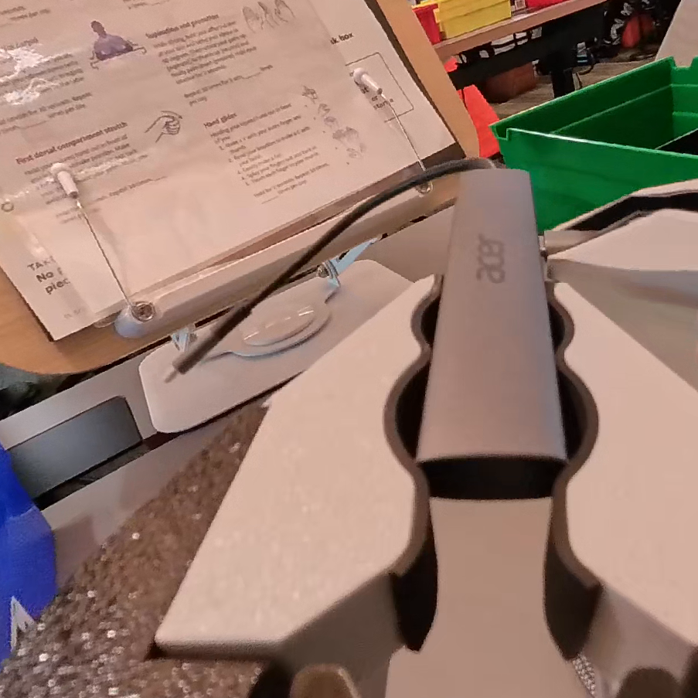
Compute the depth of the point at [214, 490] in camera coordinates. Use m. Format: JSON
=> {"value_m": 0.087}
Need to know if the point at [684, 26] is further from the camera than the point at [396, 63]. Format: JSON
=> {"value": true}
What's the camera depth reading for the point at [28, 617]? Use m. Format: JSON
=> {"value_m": 0.308}
